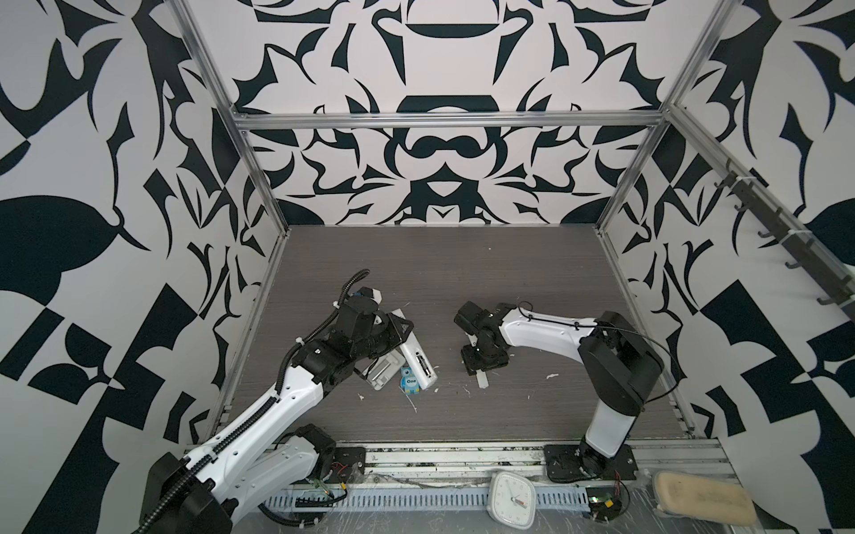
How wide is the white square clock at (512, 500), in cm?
9.8
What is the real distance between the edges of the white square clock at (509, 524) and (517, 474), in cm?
8.7
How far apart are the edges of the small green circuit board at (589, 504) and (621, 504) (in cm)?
6.6
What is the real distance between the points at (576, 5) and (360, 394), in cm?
104.8
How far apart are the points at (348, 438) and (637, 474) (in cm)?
64.6
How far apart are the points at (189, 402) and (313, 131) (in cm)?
77.7
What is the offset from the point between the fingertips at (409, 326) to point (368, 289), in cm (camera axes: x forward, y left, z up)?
-4.0, 8.7, 9.0
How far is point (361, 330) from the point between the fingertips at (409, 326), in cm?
20.2
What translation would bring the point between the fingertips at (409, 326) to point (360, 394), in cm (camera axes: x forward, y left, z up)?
6.9, 12.8, -18.5
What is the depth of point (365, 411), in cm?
84.3
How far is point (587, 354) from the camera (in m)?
0.481
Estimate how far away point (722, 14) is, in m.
0.748
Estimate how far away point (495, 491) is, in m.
0.683
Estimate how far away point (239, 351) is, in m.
0.976
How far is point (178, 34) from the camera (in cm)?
76.8
